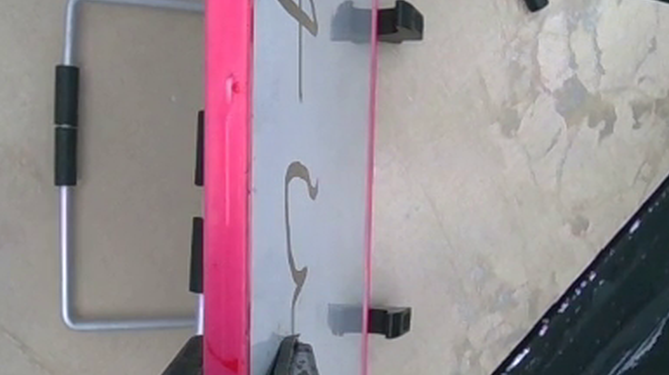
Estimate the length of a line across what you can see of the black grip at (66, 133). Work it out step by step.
True size ≈ 5.3 cm
Endpoints: (66, 65), (66, 184)
Size in pixels = 184 - 65 = 119 px
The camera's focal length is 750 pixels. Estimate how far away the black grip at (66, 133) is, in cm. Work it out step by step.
Depth = focal length × true size / size in pixels = 750 × 5.3 / 119 = 33.4 cm
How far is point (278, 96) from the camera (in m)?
0.121
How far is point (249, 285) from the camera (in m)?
0.104
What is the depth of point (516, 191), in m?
0.428
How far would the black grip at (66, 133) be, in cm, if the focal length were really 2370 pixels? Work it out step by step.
Depth = focal length × true size / size in pixels = 2370 × 5.3 / 119 = 105.6 cm
